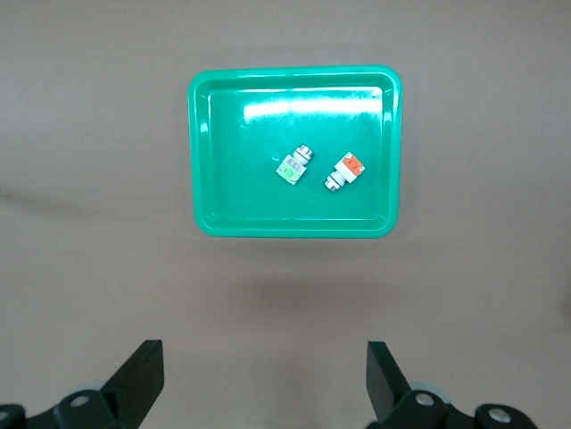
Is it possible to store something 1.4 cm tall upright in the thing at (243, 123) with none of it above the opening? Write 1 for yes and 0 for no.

1

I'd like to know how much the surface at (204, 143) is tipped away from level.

Around 61°

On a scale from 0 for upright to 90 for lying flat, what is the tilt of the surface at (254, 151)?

Around 90°

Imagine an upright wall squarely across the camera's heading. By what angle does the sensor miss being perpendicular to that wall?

Around 11°

